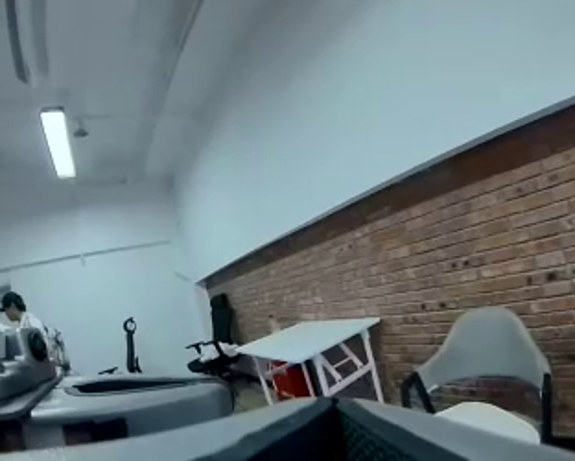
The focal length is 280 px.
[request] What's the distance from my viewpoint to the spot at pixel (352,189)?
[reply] 1.40 m
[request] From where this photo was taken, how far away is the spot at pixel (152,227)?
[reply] 4.11 m
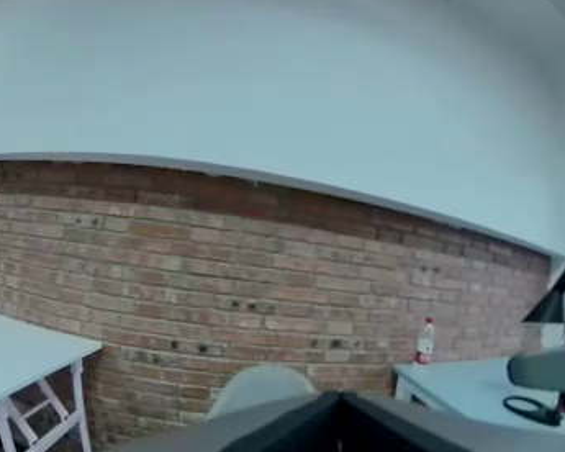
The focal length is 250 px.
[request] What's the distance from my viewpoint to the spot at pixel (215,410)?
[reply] 0.60 m
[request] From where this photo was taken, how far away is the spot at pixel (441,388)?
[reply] 0.62 m
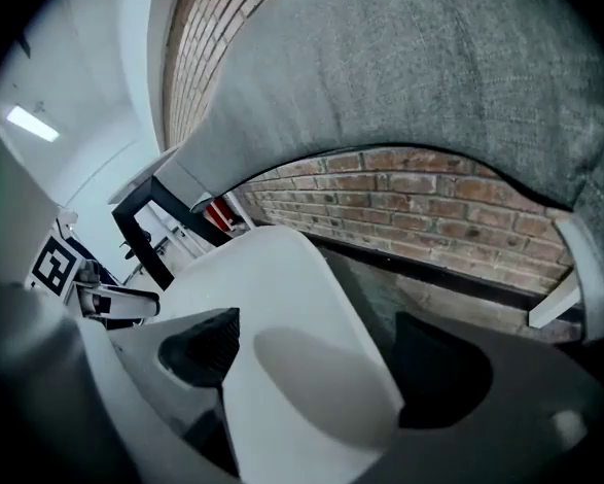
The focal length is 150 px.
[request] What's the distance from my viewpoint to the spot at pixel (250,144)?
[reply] 0.22 m
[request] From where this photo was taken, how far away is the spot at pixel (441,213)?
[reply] 0.28 m
